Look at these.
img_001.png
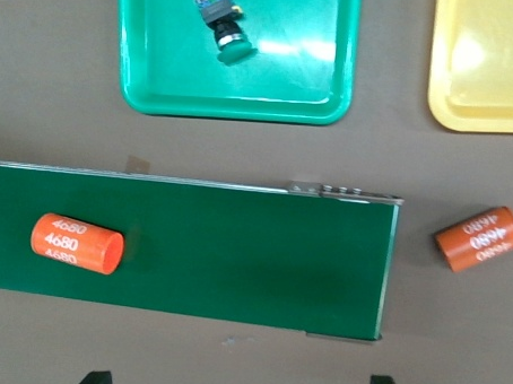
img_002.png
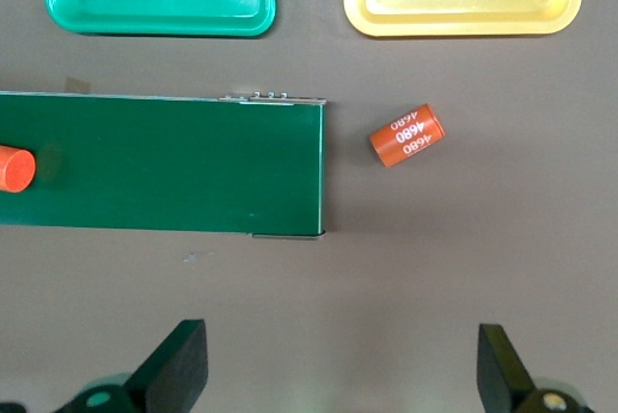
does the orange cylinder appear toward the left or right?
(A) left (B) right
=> B
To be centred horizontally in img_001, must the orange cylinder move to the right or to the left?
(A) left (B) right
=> B
